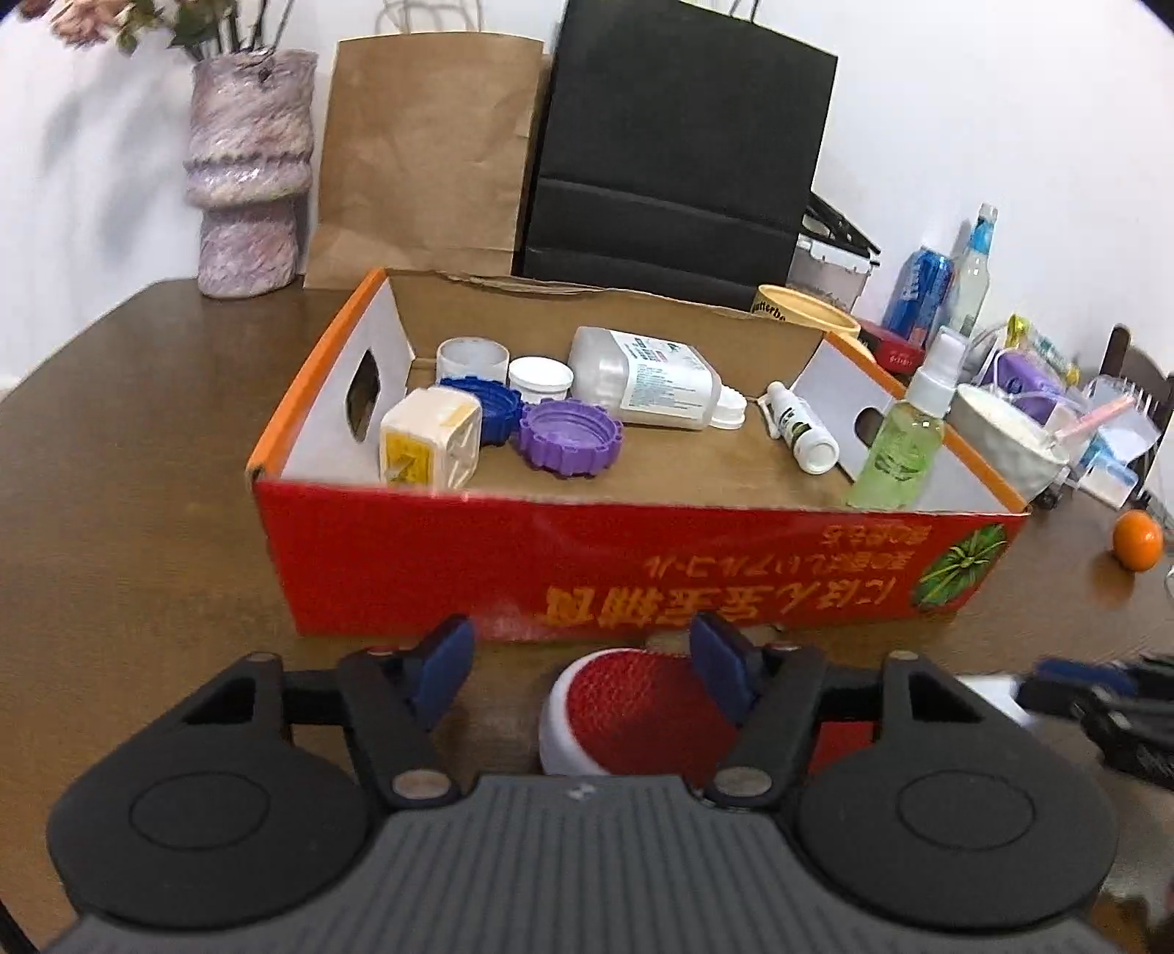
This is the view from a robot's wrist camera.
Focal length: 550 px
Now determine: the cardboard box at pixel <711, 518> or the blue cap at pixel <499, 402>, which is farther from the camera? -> blue cap
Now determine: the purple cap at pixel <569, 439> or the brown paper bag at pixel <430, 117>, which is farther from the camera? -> brown paper bag
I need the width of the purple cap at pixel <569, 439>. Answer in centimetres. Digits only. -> 5.2
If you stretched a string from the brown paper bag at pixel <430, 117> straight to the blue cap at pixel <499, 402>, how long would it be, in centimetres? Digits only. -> 32.7
